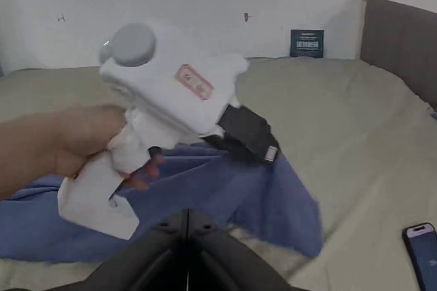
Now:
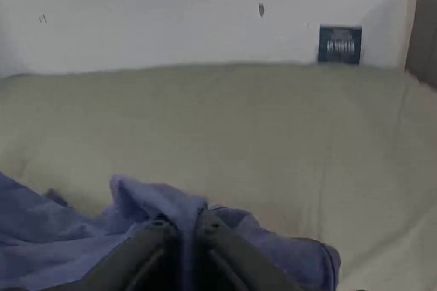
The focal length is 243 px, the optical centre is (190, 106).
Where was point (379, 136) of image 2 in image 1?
[335, 92]
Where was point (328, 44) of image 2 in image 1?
[298, 43]
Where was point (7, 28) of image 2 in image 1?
[23, 24]
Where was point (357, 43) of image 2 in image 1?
[320, 41]
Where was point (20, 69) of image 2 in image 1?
[31, 63]
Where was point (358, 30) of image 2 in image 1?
[321, 32]
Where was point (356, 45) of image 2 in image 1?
[320, 43]
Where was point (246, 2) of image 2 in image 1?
[234, 10]
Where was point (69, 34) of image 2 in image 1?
[85, 32]
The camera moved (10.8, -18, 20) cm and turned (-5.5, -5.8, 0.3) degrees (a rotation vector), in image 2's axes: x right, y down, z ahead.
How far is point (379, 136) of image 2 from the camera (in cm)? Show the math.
Match in image 1: (335, 92)
Lens distortion: too large to triangulate
Depth by eye ≈ 43.8 cm
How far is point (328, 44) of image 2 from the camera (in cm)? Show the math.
Match in image 1: (298, 43)
Lens distortion: too large to triangulate
Depth by eye ≈ 81.7 cm
